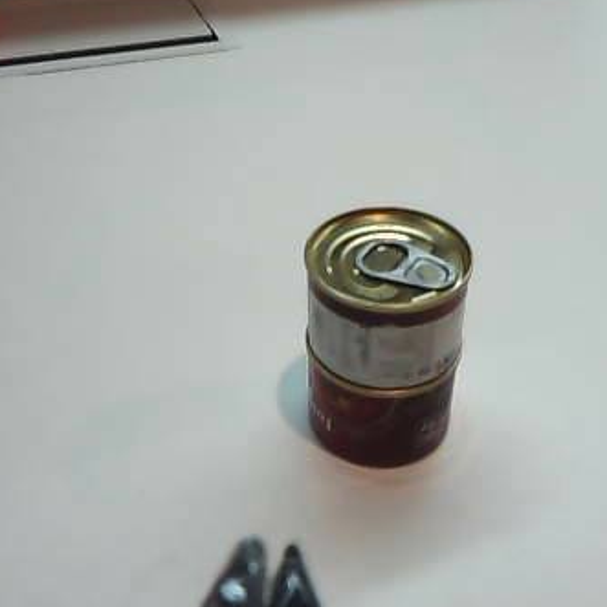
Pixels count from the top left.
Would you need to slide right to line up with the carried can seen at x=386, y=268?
Yep

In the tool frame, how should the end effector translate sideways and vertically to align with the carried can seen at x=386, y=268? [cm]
1.9 cm to the right and 5.4 cm down

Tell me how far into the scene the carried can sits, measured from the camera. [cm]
Approximately 26.0 cm

